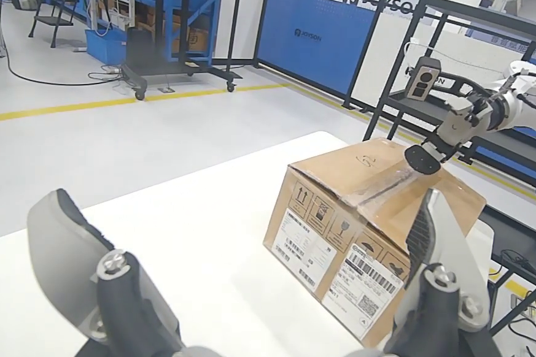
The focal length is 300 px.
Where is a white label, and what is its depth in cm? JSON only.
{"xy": [298, 246], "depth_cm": 45.1}
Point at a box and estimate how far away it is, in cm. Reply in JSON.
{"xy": [350, 203], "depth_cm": 37.5}
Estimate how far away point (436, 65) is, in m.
0.45
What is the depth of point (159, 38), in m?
2.60
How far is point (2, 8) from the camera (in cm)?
350.2
